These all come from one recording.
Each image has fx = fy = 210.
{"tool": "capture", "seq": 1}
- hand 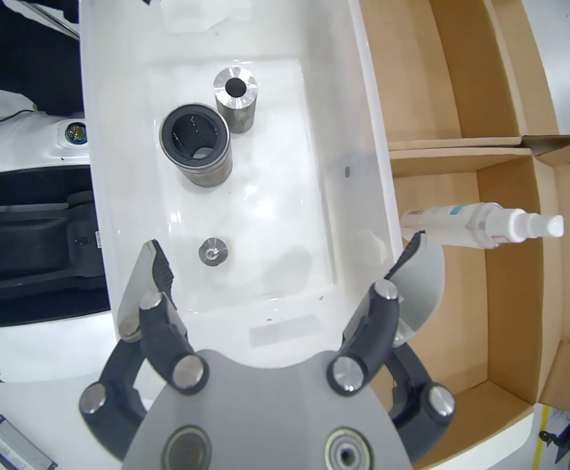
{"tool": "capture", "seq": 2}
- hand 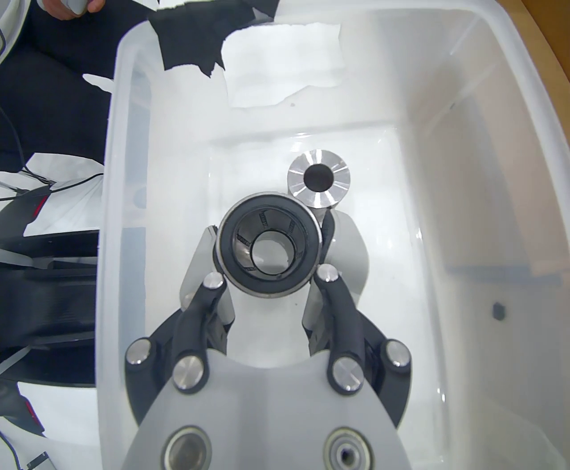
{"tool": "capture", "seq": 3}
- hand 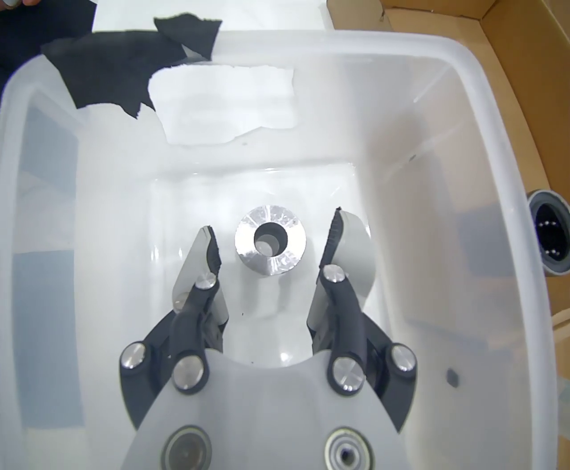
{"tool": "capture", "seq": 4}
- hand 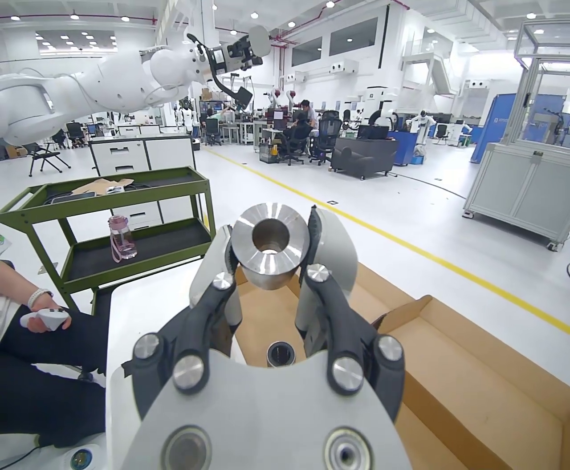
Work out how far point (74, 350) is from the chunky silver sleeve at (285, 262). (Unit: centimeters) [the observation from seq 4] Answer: 81.0 cm
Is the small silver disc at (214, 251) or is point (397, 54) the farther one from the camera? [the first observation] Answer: point (397, 54)
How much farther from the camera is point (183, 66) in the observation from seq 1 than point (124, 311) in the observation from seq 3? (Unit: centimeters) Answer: 7.8 cm
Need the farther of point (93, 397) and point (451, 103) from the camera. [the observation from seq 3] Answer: point (93, 397)
